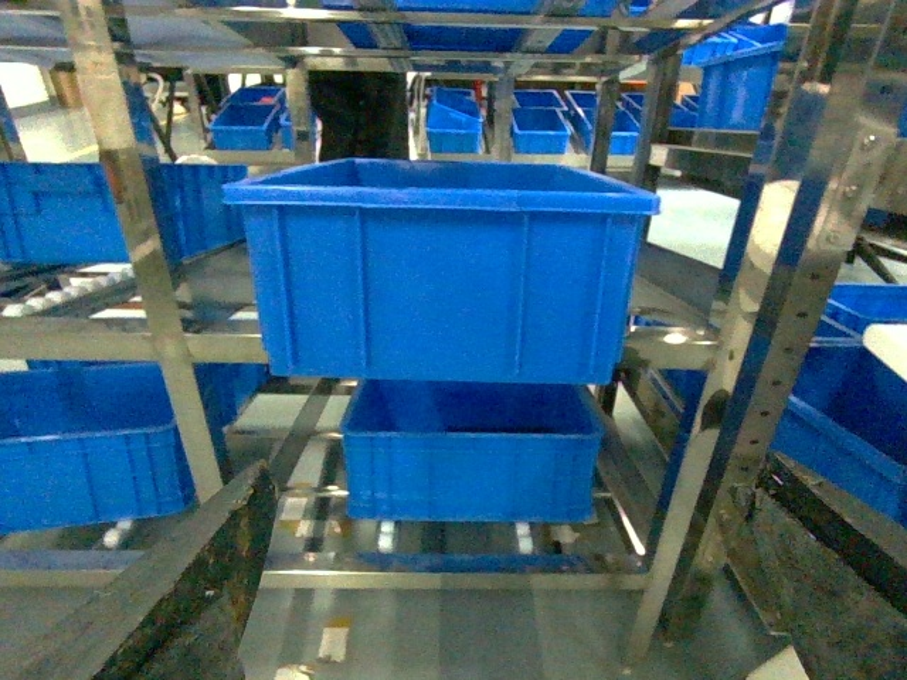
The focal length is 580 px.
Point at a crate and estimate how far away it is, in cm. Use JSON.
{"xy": [440, 452], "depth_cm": 92.0}
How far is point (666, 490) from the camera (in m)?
0.835
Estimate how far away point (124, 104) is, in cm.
54.3
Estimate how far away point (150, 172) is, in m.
0.585
